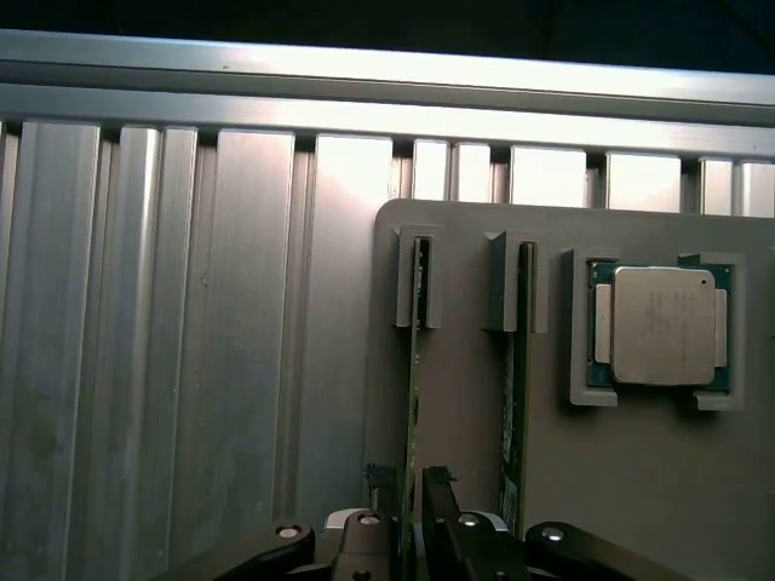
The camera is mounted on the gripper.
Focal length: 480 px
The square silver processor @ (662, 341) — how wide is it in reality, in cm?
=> 3.7 cm
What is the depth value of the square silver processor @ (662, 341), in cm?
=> 17.0 cm
